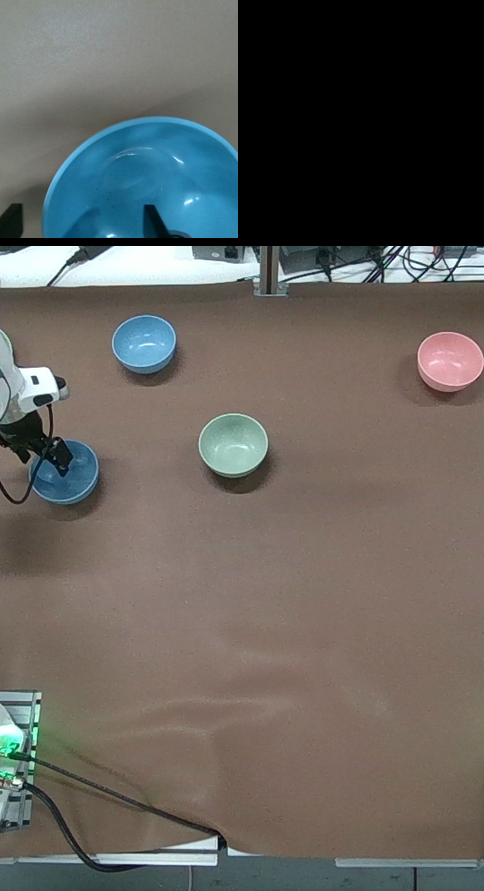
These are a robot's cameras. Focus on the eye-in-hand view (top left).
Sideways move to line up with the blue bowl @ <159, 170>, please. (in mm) Right by 60 mm.
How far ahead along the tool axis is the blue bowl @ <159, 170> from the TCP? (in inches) About 0.7 in.
